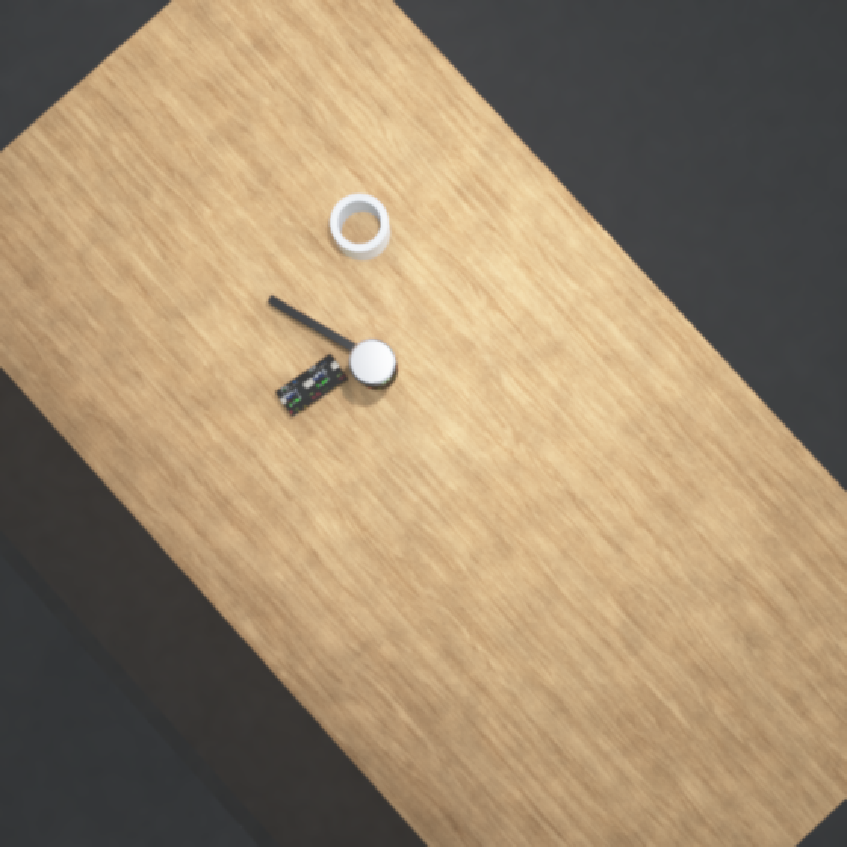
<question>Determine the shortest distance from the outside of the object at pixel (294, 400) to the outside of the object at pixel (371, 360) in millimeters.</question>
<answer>roughly 16 millimeters</answer>
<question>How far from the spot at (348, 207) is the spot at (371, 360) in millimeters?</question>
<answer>roughly 292 millimeters</answer>
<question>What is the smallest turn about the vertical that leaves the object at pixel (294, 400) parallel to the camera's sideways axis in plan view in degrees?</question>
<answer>roughly 35 deg</answer>
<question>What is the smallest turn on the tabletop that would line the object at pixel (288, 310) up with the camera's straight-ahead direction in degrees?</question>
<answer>roughly 60 deg</answer>
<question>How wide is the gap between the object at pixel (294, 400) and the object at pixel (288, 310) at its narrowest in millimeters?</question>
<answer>roughly 21 millimeters</answer>
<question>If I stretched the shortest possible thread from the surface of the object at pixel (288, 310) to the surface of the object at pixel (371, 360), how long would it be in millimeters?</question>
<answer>roughly 10 millimeters</answer>
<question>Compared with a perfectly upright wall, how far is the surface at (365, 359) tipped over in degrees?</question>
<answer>roughly 90 deg</answer>
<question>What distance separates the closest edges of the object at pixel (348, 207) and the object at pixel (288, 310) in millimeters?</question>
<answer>roughly 131 millimeters</answer>
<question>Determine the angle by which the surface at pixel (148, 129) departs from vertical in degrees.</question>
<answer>roughly 90 deg</answer>
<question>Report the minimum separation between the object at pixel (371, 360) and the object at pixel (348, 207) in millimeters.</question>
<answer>roughly 162 millimeters</answer>
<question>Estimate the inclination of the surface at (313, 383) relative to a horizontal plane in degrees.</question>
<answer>roughly 0 deg</answer>
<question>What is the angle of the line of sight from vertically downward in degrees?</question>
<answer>roughly 1 deg</answer>
